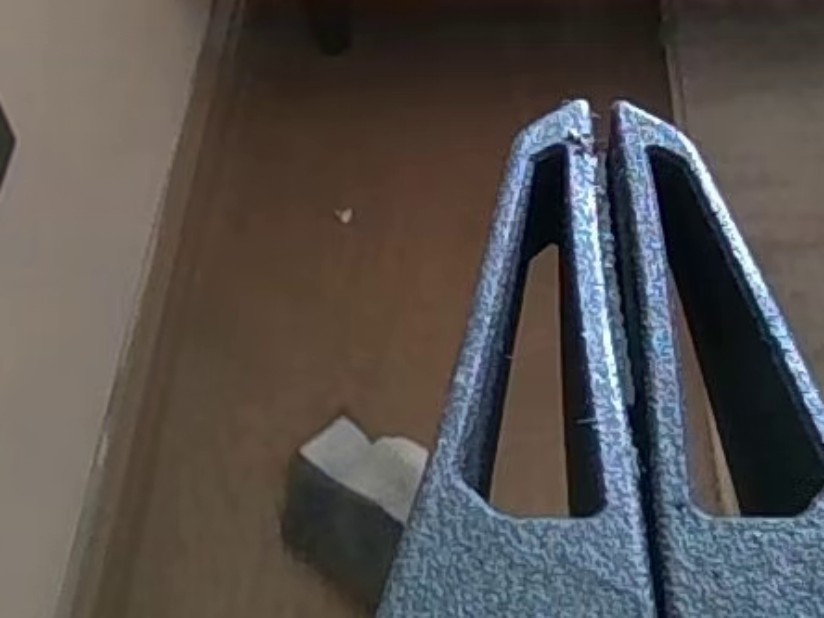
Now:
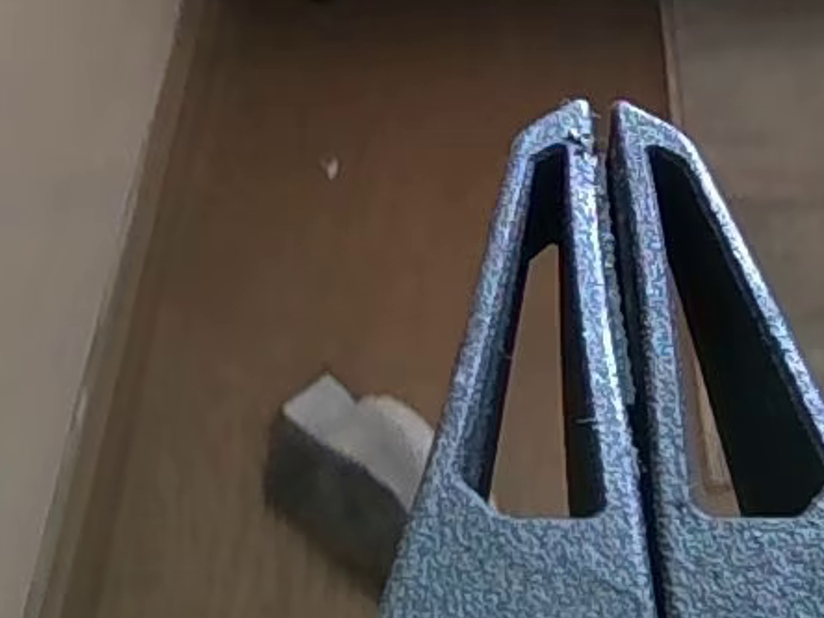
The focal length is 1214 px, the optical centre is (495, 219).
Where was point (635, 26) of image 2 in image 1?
[642, 73]
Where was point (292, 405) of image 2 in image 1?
[309, 447]
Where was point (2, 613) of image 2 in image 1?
out of view
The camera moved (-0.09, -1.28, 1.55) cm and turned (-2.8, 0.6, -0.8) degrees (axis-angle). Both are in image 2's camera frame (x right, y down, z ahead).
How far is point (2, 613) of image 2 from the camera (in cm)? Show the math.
Match in image 1: out of view, so can't triangulate
Depth ≈ 64.1 cm
